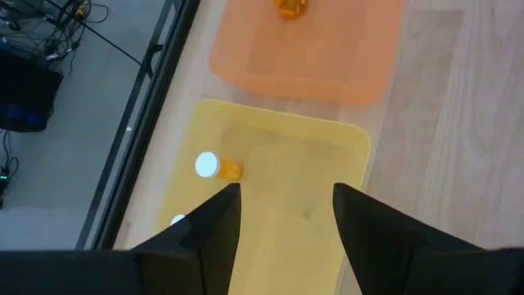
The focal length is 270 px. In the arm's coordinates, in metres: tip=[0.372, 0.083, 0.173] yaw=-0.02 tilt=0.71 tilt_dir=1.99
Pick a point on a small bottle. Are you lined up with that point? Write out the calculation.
Small bottle: pixel (214, 166)
Going straight down, the gripper lands at: (335, 214)
Error right in the image ≈ -0.106 m
Error up in the image ≈ 0.045 m
Image right, in the arm's axes = (cos(yaw), sin(yaw)) = (cos(-0.02), sin(-0.02)) = (1.000, -0.020)
Image up, in the arm's axes = (-sin(yaw), cos(yaw)) = (0.020, 1.000)
Move = error right · image right + error up · image up = -0.106 · (1.000, -0.020) + 0.045 · (0.020, 1.000) = (-0.105, 0.047) m
Goal = tip + move = (0.372, 0.083) + (-0.105, 0.047) = (0.267, 0.130) m
Distance to move = √((-0.105)² + 0.047²) = 0.115 m
Lined up (within 0.02 m)? 0.115 ≥ 0.02, so no
